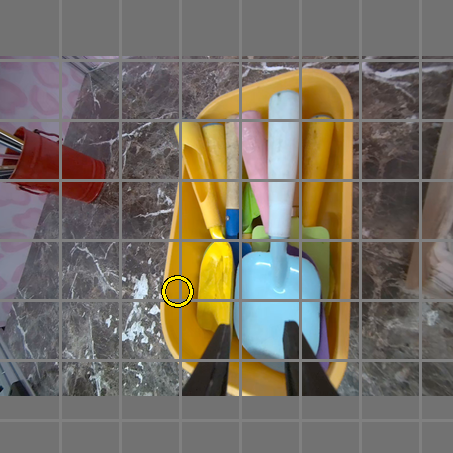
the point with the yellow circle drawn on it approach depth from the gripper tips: 83 millimetres
